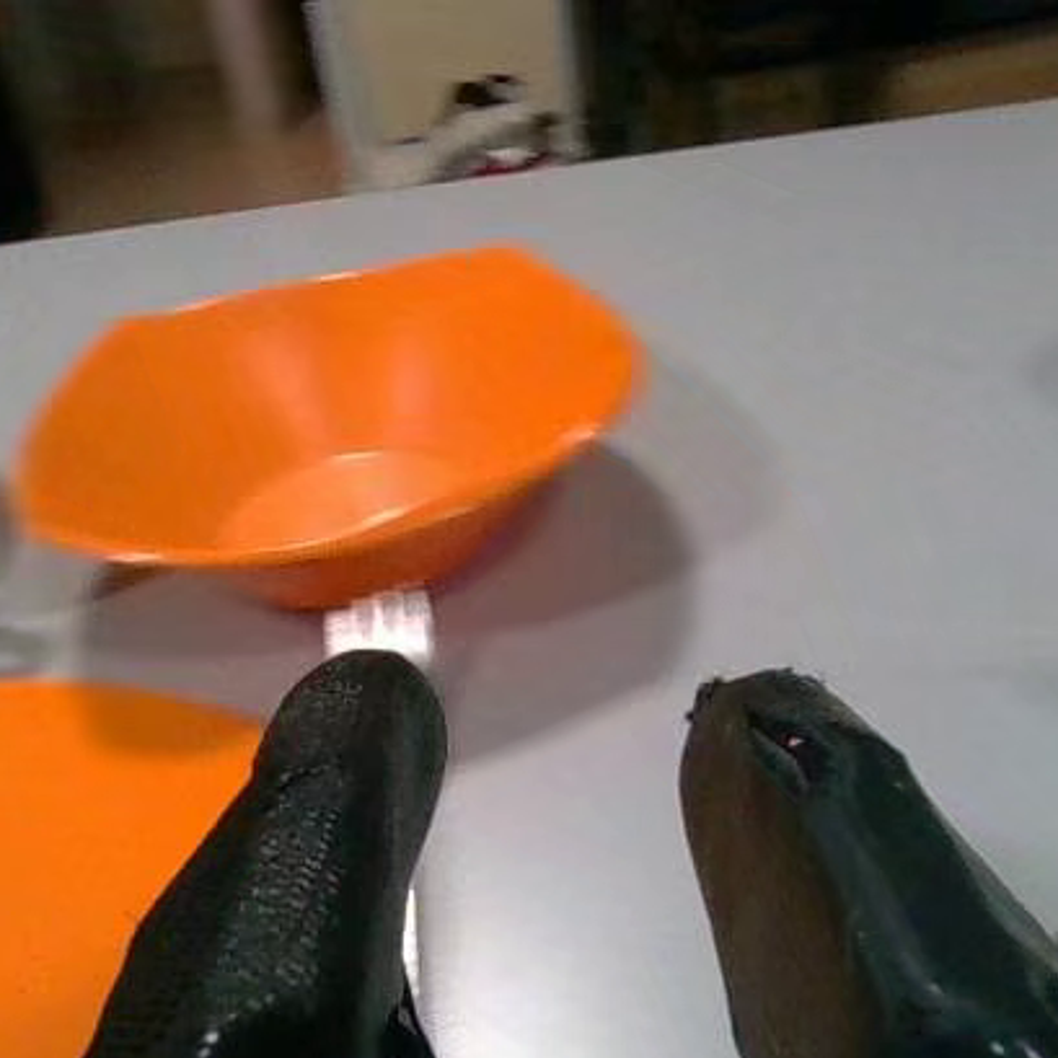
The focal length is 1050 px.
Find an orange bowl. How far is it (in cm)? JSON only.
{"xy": [319, 441], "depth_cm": 38.5}
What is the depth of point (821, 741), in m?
0.077
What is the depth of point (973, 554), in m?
0.304
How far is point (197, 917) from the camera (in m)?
0.065
